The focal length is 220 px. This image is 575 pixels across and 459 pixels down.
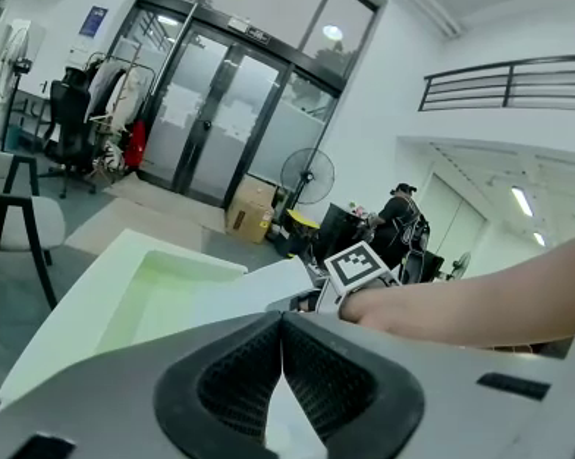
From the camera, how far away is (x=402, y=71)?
9.721ft

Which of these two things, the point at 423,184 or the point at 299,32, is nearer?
the point at 299,32

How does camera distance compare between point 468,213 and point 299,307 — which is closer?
point 299,307

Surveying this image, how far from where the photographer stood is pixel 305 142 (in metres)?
3.350

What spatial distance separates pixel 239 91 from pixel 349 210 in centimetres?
231.9

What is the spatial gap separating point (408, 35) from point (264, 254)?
170.37 inches

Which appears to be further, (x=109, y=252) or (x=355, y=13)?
(x=355, y=13)

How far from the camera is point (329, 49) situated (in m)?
2.863

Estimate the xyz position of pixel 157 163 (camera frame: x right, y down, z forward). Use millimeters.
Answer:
(-1878, -931, 2813)

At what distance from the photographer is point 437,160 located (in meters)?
3.785

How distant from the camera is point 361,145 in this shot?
10.688 ft

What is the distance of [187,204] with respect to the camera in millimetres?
2839

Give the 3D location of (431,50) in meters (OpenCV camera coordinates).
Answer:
(2.731, -3.215, 2.920)

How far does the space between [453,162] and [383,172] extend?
1.794 metres

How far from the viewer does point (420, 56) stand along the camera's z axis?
2.924m

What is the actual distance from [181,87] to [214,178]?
141.5 cm

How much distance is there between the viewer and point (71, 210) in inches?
55.13

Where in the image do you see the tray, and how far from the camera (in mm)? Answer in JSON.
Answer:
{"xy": [81, 318], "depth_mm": 168}
